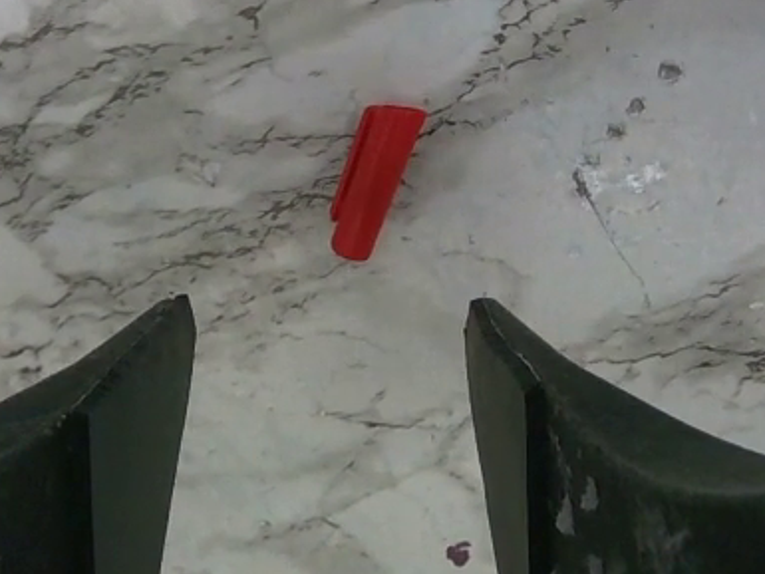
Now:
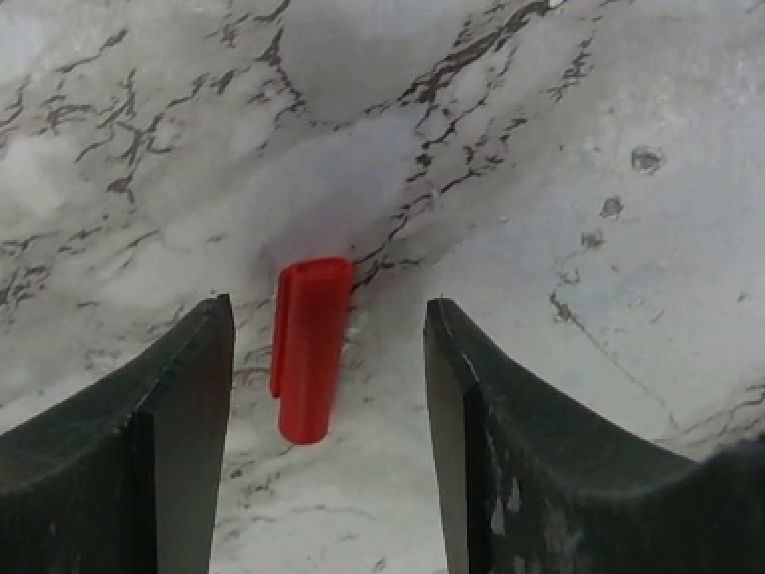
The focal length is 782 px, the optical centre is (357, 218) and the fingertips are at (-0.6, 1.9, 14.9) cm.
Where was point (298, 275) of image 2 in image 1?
[377, 116]
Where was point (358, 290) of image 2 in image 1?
[422, 140]
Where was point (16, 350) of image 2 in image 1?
[119, 143]
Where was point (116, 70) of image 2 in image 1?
out of view
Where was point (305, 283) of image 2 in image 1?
[384, 119]
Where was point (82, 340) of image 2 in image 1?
[179, 143]
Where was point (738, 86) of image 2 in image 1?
[750, 25]
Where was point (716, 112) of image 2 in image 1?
[730, 43]
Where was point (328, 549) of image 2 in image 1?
[338, 373]
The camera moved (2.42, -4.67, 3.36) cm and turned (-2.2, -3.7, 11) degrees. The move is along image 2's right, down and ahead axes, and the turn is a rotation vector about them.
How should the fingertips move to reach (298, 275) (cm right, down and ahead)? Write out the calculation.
In image 1: (377, 116)
Lens distortion: small
Without the rotation = (377, 116) rotated by (2.2, 3.7, -11) degrees = (405, 78)
Disparity in y = 78 - 275 = -197 px
Pixels from centre = 78 - 218 = -140 px
Depth = (focal length * move down - pixels from centre * move ahead) / disparity = (782 * (-4.67) - (-140) * 3.36) / (-197) = (-3651.94 - (-470.4)) / (-197) = -3181.54 / (-197) = 16.1 cm
Right of the camera = (x - centre x) * depth / focal length = (298 - 357) * 16.1 / 782 = -1.2 cm
Down from the camera = (y - centre y) * depth / focal length = (275 - 218) * 16.1 / 782 = 1.2 cm
Offset = (right, down, depth) - fingertips = (-1.2, 1.2, 16.1) - (-0.6, 1.9, 14.9) = (-0.6, -0.7, 1.2) cm
Would closing now pinch that exact spot? maybe
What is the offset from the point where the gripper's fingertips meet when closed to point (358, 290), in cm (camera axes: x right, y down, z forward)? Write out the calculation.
In image 1: (422, 140)
Lens distortion: small
Without the rotation = (422, 140) rotated by (2.2, 3.7, -11) degrees = (454, 93)
Disparity in y = 93 - 290 = -197 px
Pixels from centre = 93 - 218 = -125 px
Depth = (focal length * move down - pixels from centre * move ahead) / disparity = (782 * (-4.67) - (-125) * 3.36) / (-197) = (-3651.94 - (-420)) / (-197) = -3231.94 / (-197) = 16.4 cm
Right of the camera = (x - centre x) * depth / focal length = (358 - 357) * 16.4 / 782 = 0.0 cm
Down from the camera = (y - centre y) * depth / focal length = (290 - 218) * 16.4 / 782 = 1.5 cm
Offset = (right, down, depth) - fingertips = (0.0, 1.5, 16.4) - (-0.6, 1.9, 14.9) = (0.6, -0.4, 1.5) cm
Would closing now pinch that exact spot? maybe
